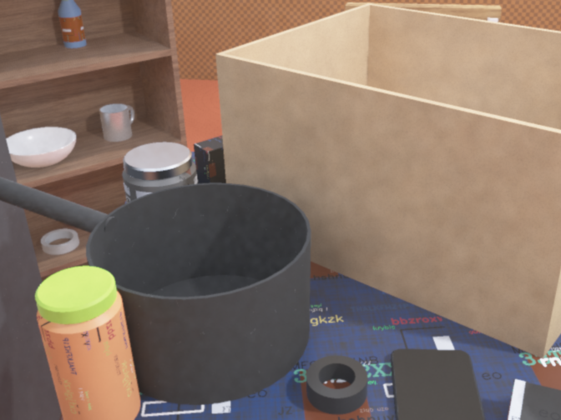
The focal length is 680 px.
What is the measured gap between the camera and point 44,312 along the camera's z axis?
500 mm

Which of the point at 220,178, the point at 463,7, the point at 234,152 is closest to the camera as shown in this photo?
the point at 234,152

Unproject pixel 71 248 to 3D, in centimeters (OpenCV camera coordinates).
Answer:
(-57.3, 10.6, 188.3)

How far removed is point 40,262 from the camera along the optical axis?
1.837 meters

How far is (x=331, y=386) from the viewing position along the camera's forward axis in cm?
60.0

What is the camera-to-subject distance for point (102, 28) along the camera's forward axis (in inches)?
73.63

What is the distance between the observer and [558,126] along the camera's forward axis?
824 millimetres

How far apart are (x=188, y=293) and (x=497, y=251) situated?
0.320 m

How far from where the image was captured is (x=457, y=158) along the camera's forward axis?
595 millimetres

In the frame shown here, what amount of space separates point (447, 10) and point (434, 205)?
1.341 metres

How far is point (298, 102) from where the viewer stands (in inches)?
27.23

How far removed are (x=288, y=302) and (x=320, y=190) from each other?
0.582 ft

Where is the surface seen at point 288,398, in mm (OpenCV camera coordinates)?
(7, 164, 589)

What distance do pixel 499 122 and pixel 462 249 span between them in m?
0.133

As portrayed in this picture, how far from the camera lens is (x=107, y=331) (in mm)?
513

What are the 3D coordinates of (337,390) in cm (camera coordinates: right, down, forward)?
(4.8, 15.2, 56.9)

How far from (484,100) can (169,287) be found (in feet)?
1.541

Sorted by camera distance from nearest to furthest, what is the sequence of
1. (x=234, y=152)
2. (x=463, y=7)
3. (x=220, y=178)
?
(x=234, y=152), (x=220, y=178), (x=463, y=7)

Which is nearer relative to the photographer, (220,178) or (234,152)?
(234,152)

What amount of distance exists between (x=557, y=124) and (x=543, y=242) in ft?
1.013

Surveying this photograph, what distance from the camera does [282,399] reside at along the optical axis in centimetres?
58.9

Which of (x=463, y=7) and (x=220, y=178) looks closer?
(x=220, y=178)
